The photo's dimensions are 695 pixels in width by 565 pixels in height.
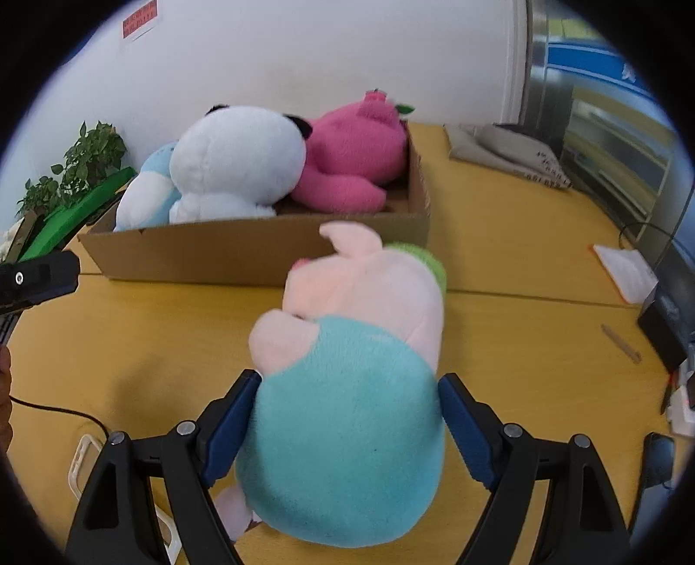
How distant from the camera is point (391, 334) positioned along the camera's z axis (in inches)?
4.39

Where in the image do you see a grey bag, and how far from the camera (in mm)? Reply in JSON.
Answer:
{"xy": [508, 152], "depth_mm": 455}

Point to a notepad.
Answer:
(626, 270)

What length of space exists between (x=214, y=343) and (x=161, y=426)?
0.296 feet

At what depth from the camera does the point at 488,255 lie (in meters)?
0.278

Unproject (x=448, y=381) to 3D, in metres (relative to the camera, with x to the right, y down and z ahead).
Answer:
(0.041, 0.034, 0.103)

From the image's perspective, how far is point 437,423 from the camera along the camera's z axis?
0.101 meters

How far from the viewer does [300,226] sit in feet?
0.622

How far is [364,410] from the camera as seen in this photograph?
9.0 centimetres

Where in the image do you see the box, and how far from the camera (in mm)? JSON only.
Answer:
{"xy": [243, 257], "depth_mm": 221}

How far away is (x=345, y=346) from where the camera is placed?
106 mm

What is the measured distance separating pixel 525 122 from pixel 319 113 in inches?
28.97

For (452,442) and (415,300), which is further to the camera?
(452,442)

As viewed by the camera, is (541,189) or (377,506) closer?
(377,506)

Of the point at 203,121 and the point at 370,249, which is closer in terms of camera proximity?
the point at 370,249

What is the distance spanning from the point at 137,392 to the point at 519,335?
35.6cm

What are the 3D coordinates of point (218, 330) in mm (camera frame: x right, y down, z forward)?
(-121, 27, 223)

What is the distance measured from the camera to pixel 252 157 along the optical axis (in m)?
0.217

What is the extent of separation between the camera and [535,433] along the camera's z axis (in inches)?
5.83

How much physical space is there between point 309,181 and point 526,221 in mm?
322
